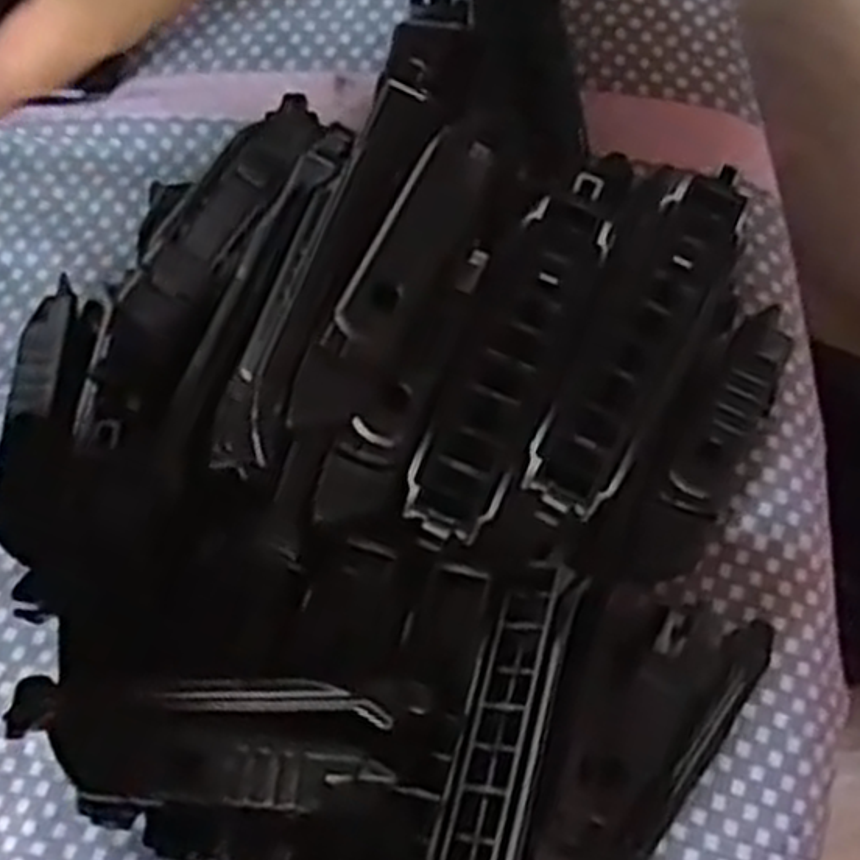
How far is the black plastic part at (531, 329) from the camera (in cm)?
24.5
